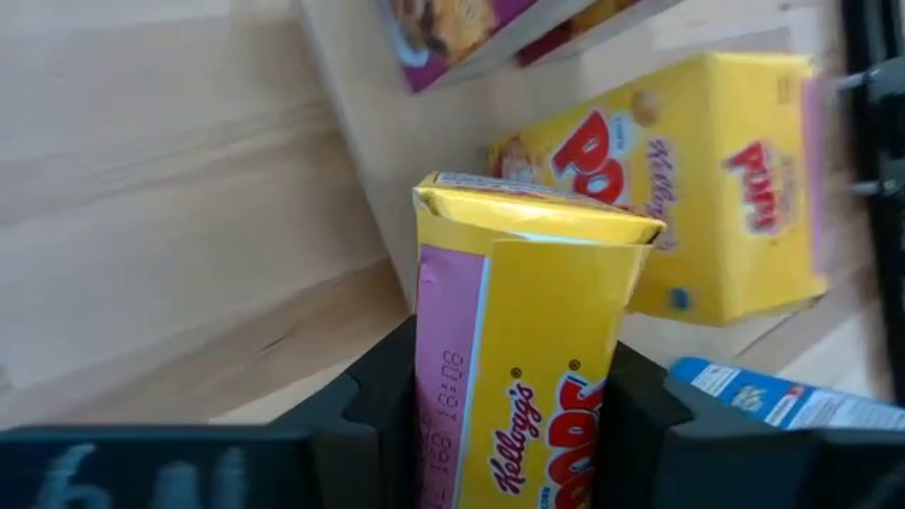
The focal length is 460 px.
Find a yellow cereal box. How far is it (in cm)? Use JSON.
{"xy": [516, 352], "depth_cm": 6.9}
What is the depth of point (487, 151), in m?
0.227
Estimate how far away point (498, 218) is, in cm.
6.9
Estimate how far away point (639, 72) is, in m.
0.270
